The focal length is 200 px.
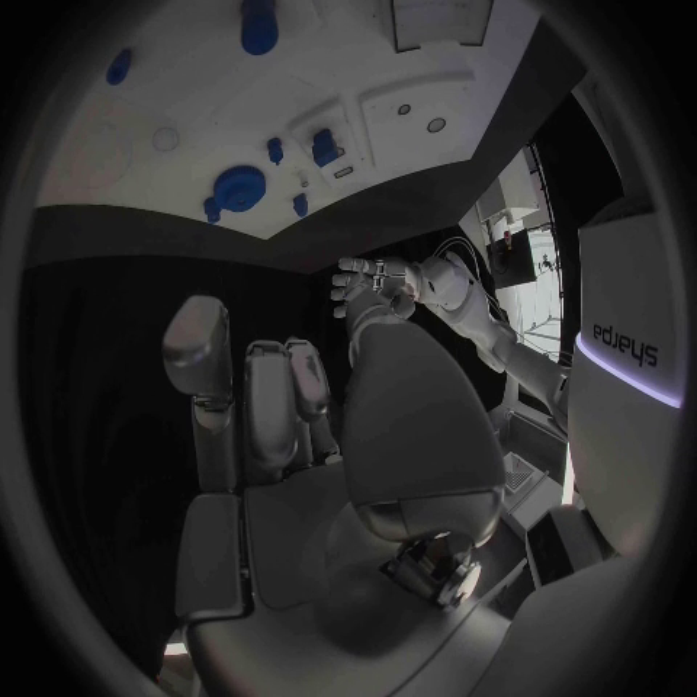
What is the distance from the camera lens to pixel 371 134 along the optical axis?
0.16 metres

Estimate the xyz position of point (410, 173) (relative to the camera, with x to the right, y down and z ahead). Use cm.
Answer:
(10.8, -22.2, 25.5)

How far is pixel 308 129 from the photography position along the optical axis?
136 mm

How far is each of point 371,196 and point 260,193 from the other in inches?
8.02

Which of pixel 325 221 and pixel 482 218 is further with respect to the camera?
pixel 482 218

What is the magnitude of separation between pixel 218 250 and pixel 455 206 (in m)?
0.56

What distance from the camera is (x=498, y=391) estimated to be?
1.26 m

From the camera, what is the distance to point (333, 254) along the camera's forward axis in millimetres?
616

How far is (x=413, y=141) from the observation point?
0.573ft

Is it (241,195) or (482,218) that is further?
(482,218)

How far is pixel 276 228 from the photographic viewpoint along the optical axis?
0.32 m

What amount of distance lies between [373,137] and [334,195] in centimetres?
12.3

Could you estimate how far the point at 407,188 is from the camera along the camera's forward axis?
0.30m

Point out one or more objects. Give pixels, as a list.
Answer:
- board [176, 87]

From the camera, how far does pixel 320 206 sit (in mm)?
300

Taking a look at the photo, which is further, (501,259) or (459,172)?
(501,259)

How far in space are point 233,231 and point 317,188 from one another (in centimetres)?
15.1

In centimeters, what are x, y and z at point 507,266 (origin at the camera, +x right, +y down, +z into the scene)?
(135.7, -53.6, 122.4)
